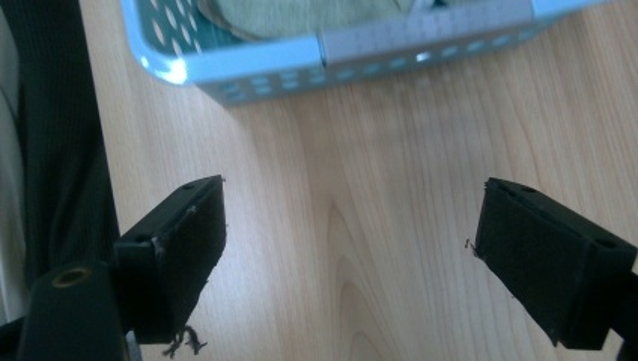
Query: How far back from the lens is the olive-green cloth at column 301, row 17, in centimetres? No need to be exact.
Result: Approx. 19 centimetres
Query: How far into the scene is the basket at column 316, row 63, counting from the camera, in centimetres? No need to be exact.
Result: Approx. 12 centimetres
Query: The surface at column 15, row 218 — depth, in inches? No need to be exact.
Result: Approx. 8 inches
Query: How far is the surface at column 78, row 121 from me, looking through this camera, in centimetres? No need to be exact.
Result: Approx. 21 centimetres
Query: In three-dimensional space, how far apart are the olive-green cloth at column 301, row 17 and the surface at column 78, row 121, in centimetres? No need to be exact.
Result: Approx. 16 centimetres
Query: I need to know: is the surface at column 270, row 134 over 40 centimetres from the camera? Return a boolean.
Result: False
